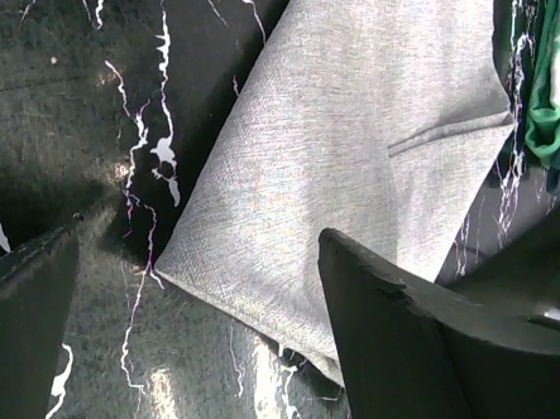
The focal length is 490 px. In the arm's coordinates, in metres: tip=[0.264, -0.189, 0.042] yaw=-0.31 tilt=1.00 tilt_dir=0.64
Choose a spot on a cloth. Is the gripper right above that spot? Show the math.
Cloth: at (553, 81)
Where the gripper would land: (136, 223)
Offset right in the image: about 0.436 m
Offset up in the image: about 0.078 m
Image right, in the arm's axes = (cos(yaw), sin(yaw)) = (cos(-0.31), sin(-0.31)) = (0.952, -0.305)
Image up, in the arm's axes = (-sin(yaw), cos(yaw)) = (0.305, 0.952)
Move = offset right * image right + offset up * image up = 0.436 * (0.952, -0.305) + 0.078 * (0.305, 0.952) = (0.439, -0.059) m
Goal = tip + move = (0.264, -0.189) + (0.439, -0.059) = (0.703, -0.248) m
Distance to move = sqrt(0.439^2 + (-0.059)^2) = 0.443 m
Lined up (within 0.02 m)? 0.443 >= 0.02, so no
